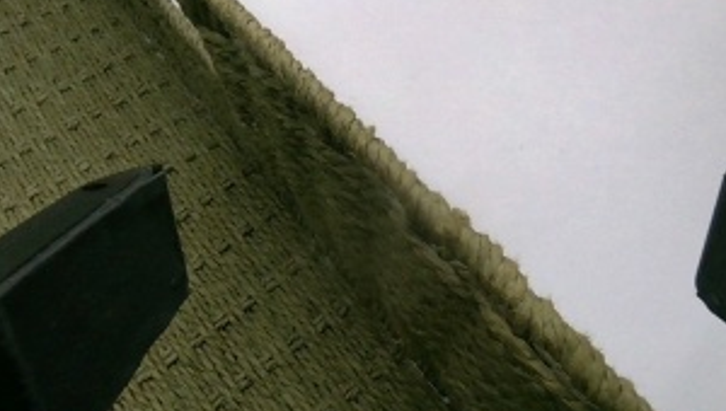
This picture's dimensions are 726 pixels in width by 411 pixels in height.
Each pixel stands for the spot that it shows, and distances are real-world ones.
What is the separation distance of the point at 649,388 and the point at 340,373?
12.0 cm

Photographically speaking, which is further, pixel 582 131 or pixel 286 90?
pixel 582 131

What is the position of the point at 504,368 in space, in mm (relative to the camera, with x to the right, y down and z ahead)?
(29, 33, 103)

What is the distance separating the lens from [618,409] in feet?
0.25

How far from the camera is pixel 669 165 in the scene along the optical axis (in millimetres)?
246

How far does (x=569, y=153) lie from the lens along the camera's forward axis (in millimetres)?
250

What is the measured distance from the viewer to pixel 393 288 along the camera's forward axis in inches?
5.67

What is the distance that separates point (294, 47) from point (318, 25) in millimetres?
21

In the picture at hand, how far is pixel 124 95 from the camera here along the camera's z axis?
0.27 metres

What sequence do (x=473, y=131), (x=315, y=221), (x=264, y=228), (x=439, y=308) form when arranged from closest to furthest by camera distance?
(x=439, y=308) → (x=315, y=221) → (x=264, y=228) → (x=473, y=131)

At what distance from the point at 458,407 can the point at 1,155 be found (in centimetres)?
22.6

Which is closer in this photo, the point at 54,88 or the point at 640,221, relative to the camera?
the point at 640,221

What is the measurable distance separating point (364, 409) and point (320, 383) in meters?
0.02

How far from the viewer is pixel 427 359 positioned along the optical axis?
0.17 metres

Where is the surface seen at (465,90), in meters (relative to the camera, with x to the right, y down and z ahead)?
(0.054, -0.059, 0.271)

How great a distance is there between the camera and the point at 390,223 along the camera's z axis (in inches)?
4.39

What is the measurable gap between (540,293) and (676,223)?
0.08 meters

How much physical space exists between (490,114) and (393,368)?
0.14 metres

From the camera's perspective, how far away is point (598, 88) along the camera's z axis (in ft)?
0.90

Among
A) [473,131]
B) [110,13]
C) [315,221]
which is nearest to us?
[315,221]

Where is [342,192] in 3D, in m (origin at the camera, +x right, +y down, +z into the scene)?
(-0.005, -0.003, 0.130)

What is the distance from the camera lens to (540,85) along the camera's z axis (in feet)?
0.90

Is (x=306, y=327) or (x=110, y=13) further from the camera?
(x=110, y=13)
